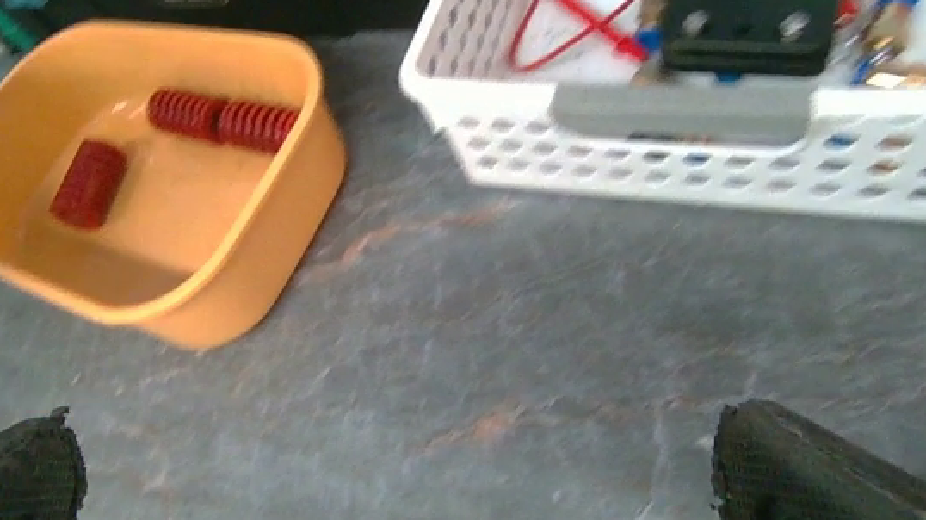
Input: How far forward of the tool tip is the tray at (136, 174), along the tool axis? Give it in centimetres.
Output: 31.3
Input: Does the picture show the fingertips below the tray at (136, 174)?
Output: yes
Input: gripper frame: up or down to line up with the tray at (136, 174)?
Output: down
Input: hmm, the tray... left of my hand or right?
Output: left
